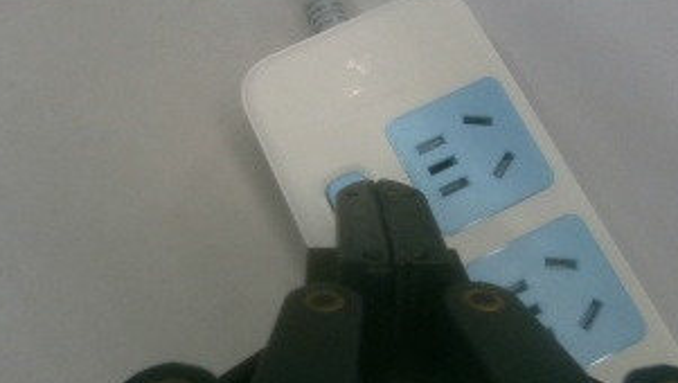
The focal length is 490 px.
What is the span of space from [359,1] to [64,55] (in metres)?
0.105

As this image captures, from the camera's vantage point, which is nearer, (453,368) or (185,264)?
(453,368)

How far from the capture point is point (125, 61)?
16.7 cm

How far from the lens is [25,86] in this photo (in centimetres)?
16.5

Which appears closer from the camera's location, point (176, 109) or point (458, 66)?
point (458, 66)

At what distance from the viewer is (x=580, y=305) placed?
119mm

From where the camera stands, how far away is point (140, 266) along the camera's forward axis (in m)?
0.152

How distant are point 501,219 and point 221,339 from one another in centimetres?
8.8

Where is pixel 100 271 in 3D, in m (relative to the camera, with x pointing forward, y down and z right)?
(0.151, 0.025, -0.075)

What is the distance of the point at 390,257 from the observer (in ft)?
0.266

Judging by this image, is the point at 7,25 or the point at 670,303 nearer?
the point at 670,303

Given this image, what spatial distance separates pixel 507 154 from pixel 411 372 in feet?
0.226

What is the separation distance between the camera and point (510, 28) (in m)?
0.168

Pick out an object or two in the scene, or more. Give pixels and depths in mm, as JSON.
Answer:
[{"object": "white power strip", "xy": [363, 75], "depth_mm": 134}]

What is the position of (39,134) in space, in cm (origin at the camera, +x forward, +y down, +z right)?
(16.1, -1.9, -10.1)

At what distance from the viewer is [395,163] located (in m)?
0.128

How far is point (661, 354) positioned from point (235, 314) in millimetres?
112

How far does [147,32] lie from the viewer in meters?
0.169
